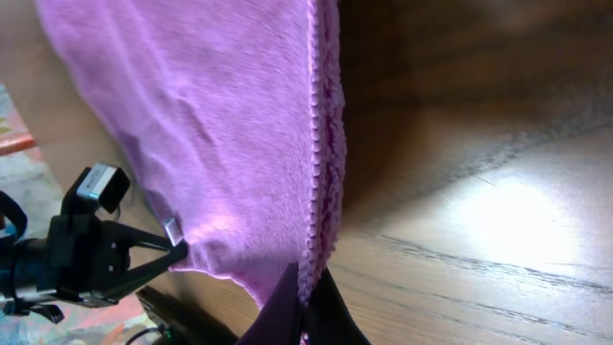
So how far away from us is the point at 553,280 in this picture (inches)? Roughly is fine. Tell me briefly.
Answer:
Seen from the camera, the point at 553,280 lies at a depth of 4 in.
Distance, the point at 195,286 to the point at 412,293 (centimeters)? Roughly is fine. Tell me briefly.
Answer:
The point at 195,286 and the point at 412,293 sit about 29 cm from each other.
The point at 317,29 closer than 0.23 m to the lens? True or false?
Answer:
true
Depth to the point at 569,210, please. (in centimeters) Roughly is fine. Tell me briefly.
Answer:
The point at 569,210 lies at roughly 9 cm from the camera.
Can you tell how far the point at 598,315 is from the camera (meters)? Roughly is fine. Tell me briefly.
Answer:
The point at 598,315 lies at roughly 0.10 m from the camera.
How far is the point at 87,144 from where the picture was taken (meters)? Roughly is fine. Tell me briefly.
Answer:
From where the picture was taken, the point at 87,144 is about 0.43 m away.
